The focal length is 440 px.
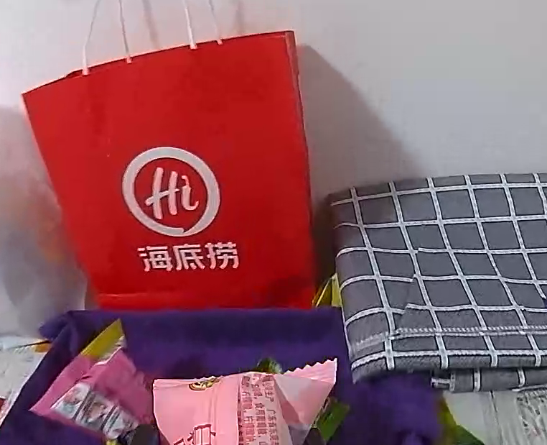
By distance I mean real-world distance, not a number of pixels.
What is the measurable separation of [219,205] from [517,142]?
33.8 cm

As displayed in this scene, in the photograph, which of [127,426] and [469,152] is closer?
[127,426]

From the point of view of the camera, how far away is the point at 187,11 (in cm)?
40.6

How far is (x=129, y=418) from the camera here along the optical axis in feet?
0.931

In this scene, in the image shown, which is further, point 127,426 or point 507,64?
point 507,64

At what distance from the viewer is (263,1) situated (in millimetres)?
400

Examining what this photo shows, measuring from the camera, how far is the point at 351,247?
1.354ft

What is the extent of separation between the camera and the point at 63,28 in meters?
0.410

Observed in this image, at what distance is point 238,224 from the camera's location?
379 mm

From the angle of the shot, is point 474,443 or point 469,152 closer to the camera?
point 474,443

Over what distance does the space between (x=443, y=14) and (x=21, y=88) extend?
45.8cm

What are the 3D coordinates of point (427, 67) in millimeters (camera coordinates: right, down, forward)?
(158, -165, 419)

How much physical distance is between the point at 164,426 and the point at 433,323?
10.81 inches

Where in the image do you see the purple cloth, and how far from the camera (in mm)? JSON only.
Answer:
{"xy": [219, 351], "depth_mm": 399}

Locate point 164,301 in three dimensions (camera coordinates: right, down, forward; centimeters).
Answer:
(-10.8, 7.7, 42.4)

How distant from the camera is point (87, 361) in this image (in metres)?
0.305

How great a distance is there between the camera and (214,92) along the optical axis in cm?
32.9

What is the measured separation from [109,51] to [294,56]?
7.83 inches
